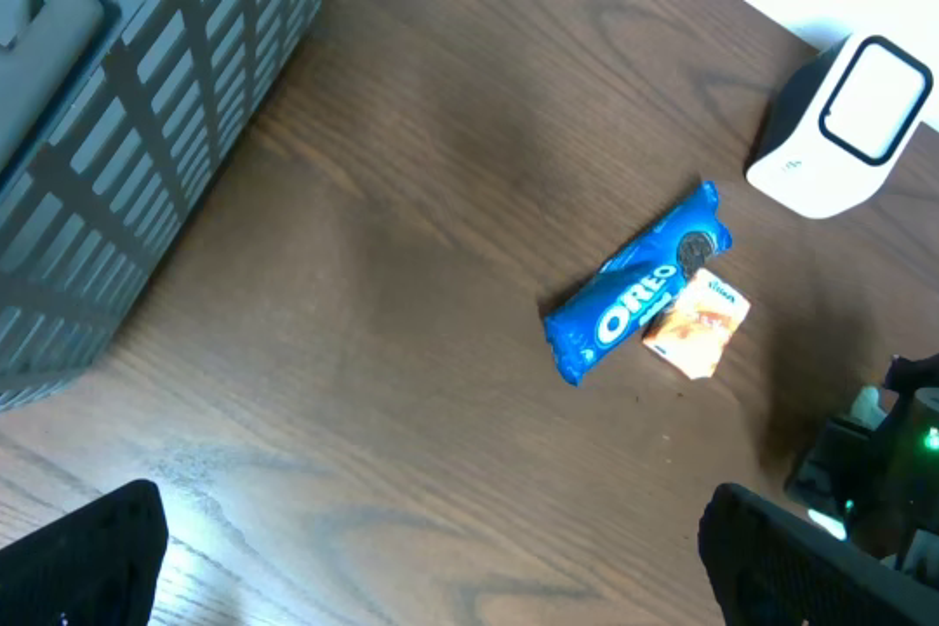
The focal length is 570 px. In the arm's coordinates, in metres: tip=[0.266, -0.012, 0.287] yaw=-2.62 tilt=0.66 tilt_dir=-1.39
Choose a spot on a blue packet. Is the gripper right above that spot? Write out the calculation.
Blue packet: pixel (644, 275)
Spot straight below the gripper: (316, 431)
Gap right in the image ≈ 0.230 m
Gap up in the image ≈ 0.113 m
Image right, in the arm's axes = (cos(yaw), sin(yaw)) = (cos(-2.62), sin(-2.62)) = (-0.867, -0.498)
Image up, in the arm's axes = (-sin(yaw), cos(yaw)) = (0.498, -0.867)
Move = gap right × image right + gap up × image up = 0.230 × (-0.867, -0.498) + 0.113 × (0.498, -0.867) = (-0.143, -0.213) m
Goal = tip + move = (0.266, -0.012) + (-0.143, -0.213) = (0.123, -0.225) m
Distance to move = √((-0.143)² + (-0.213)²) = 0.257 m
Lined up (within 0.02 m)? 0.257 ≥ 0.02, so no
